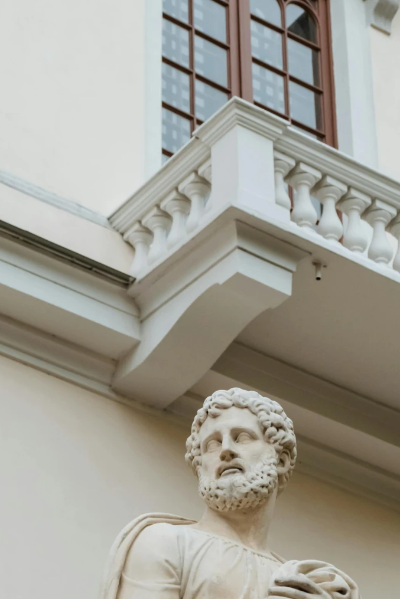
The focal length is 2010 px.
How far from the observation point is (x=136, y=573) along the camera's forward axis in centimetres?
585

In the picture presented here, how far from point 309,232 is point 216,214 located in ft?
1.91

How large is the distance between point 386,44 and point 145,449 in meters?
4.39

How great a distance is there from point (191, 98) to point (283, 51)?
113 cm

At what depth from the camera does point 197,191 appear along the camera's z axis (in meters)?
10.5

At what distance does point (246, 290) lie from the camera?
10.1 meters

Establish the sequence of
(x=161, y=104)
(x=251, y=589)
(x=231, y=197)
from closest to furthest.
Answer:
(x=251, y=589)
(x=231, y=197)
(x=161, y=104)

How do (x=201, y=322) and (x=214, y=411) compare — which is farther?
(x=201, y=322)

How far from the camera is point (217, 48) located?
13.1m

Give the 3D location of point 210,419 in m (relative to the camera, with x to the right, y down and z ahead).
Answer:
(0.03, 0.38, 6.41)

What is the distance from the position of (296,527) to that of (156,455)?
0.94 meters

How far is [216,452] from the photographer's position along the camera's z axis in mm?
6345

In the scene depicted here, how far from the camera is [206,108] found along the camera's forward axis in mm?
12755

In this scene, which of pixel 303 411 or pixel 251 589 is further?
pixel 303 411

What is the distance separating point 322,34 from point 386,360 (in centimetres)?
345

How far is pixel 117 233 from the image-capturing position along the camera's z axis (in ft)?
36.5

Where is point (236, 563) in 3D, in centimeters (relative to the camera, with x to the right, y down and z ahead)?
(11, 80, 601)

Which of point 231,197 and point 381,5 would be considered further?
point 381,5

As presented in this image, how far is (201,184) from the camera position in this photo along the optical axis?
10517 mm

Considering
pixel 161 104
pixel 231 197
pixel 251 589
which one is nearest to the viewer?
pixel 251 589

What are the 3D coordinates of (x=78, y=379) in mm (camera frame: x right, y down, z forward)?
(-642, 420, 10579)

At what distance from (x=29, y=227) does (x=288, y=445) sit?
4.59 m

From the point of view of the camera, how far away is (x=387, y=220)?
10.9 meters
